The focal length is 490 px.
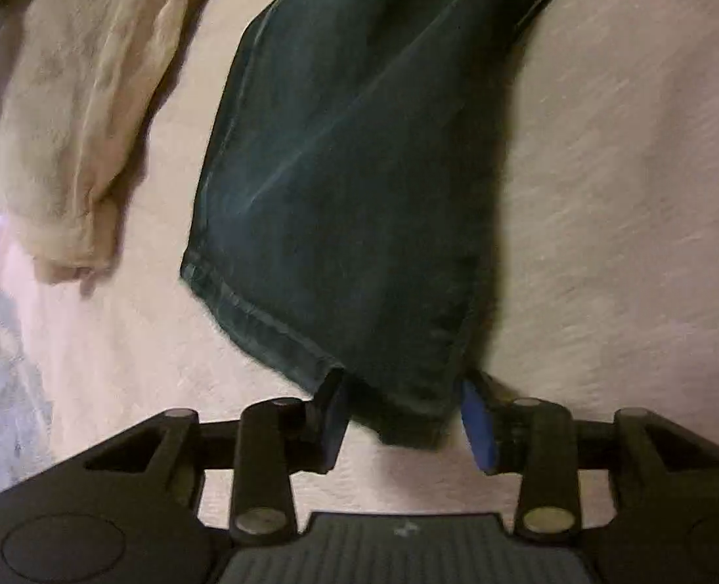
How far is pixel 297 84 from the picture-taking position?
187 millimetres

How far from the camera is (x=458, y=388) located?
0.475 feet

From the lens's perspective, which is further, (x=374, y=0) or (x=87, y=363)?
(x=87, y=363)

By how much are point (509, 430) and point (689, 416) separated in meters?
0.05

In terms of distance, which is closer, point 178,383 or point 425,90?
point 425,90

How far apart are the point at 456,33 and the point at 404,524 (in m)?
0.14

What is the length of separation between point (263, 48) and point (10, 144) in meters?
0.27

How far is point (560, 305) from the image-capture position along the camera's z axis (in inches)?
5.05

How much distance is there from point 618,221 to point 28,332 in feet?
2.37

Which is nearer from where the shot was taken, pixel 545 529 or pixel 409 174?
pixel 545 529

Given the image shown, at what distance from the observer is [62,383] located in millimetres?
449

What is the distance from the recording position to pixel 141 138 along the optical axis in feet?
1.14

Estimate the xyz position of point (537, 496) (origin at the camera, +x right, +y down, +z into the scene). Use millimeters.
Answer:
(27, 32, 68)

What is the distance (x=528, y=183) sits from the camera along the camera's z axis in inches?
5.37

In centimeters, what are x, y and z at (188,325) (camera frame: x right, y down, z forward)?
(-9.6, 1.9, 26.5)

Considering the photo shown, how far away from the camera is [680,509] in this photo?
5.6 cm

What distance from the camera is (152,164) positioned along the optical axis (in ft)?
1.06
